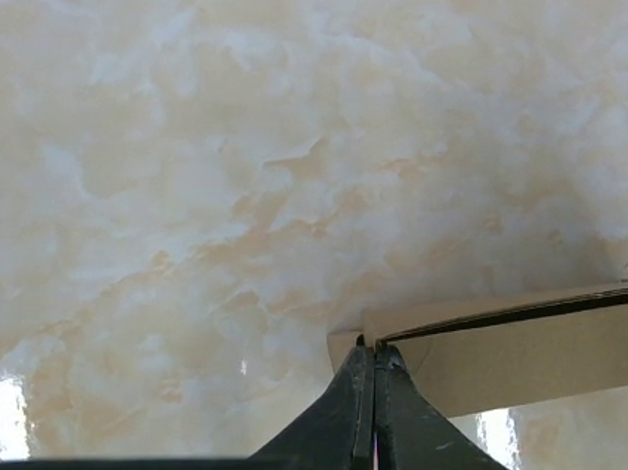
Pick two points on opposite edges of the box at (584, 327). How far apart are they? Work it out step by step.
True size ≈ 2.9 cm
Endpoints: (580, 289), (592, 390)
Size in the image = sqrt((592 - 580)^2 + (390 - 289)^2) = 102 px
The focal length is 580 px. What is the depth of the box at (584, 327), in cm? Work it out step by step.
Depth = focal length * true size / size in the image = 580 * 2.9 / 102 = 16.5 cm
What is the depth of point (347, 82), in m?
0.246
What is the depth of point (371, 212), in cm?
24.2
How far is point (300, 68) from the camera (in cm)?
24.3
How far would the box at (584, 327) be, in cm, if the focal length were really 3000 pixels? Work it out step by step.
Depth = focal length * true size / size in the image = 3000 * 2.9 / 102 = 85.3 cm
